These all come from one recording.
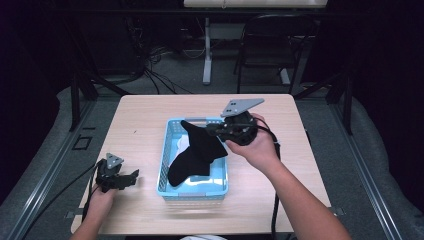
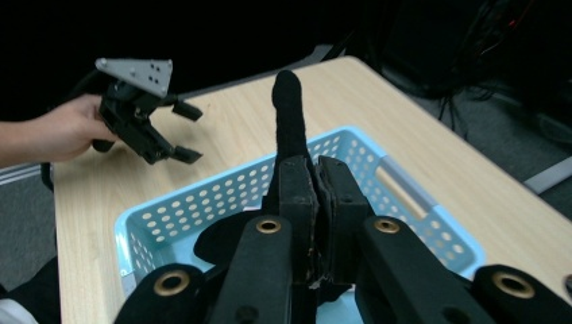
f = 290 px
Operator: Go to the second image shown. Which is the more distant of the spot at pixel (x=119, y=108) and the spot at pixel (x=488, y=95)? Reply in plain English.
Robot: Out of the spot at pixel (x=119, y=108) and the spot at pixel (x=488, y=95), the one further from the camera is the spot at pixel (x=488, y=95).
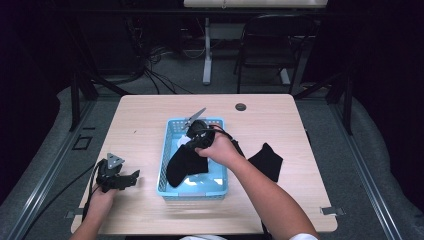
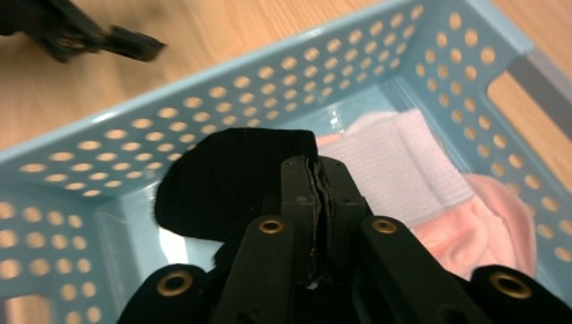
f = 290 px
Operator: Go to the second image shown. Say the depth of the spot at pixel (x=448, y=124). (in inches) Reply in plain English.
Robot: The distance from the camera to the spot at pixel (x=448, y=124) is 59.0 inches.
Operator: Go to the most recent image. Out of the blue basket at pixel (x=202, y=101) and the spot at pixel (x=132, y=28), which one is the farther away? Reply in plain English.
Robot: For the blue basket at pixel (x=202, y=101) versus the spot at pixel (x=132, y=28), the deeper object is the spot at pixel (x=132, y=28).
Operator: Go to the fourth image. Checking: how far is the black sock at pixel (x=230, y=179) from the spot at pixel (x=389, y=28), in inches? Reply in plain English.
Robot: Measured point to point, the black sock at pixel (x=230, y=179) and the spot at pixel (x=389, y=28) are 5.7 inches apart.
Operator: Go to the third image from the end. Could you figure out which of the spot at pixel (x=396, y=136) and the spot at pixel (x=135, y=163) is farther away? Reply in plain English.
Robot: Comparing how far the spot at pixel (x=396, y=136) and the spot at pixel (x=135, y=163) are from the camera, the farther is the spot at pixel (x=396, y=136).
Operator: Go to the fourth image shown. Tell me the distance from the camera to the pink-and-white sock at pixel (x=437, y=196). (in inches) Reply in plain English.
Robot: The distance between the lens and the pink-and-white sock at pixel (x=437, y=196) is 7.1 inches.
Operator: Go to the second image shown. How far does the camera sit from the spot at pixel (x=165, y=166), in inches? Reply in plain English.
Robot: From where the picture was taken, the spot at pixel (x=165, y=166) is about 16.9 inches away.
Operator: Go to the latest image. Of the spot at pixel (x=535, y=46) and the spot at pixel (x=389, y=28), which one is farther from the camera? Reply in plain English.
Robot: Of the spot at pixel (x=389, y=28) and the spot at pixel (x=535, y=46), the camera is farther from the spot at pixel (x=389, y=28).
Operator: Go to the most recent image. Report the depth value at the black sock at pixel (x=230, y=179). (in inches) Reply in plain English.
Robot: The depth of the black sock at pixel (x=230, y=179) is 8.0 inches.
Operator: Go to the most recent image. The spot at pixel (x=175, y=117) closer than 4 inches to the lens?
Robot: no
